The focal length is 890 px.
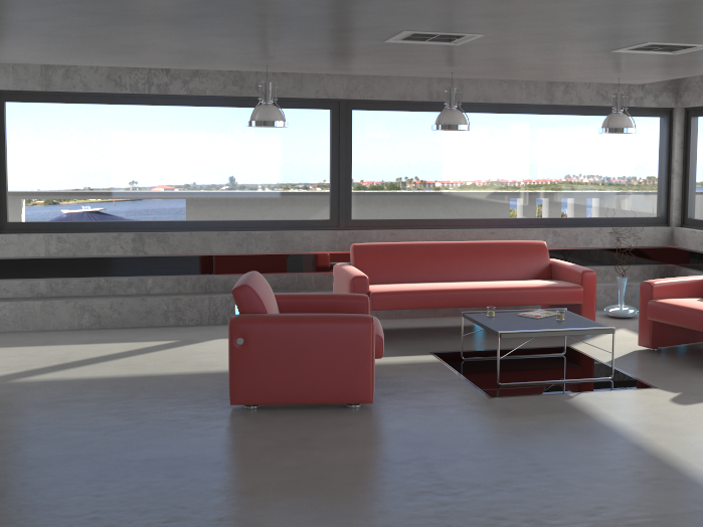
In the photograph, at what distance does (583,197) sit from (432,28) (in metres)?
5.76

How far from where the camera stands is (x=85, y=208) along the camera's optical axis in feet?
32.1

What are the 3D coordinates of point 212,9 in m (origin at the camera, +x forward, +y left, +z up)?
(5.10, 0.79, 1.45)

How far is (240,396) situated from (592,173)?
6191 mm

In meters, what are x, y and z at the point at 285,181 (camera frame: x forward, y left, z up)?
(10.16, 0.75, 0.93)

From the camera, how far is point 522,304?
29.2 ft

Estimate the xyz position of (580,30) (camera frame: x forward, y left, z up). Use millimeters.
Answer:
(5660, -1486, 1509)

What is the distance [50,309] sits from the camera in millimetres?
9378

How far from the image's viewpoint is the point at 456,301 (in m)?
8.77

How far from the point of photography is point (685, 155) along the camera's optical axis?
35.7 feet

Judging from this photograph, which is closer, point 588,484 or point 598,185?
point 588,484

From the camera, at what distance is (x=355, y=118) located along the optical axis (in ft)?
33.5

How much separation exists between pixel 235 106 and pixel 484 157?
298 centimetres

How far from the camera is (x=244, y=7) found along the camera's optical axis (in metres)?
5.00

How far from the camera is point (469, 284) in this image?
9106mm

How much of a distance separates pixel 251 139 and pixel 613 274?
472 cm

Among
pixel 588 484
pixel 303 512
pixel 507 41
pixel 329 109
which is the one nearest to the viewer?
pixel 303 512

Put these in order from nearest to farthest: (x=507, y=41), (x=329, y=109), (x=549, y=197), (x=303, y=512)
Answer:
(x=303, y=512), (x=507, y=41), (x=329, y=109), (x=549, y=197)

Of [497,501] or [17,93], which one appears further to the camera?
[17,93]

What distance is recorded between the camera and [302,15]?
5256 mm

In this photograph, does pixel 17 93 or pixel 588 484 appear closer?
pixel 588 484

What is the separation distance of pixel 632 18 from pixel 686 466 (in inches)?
105

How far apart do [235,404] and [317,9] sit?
2889mm
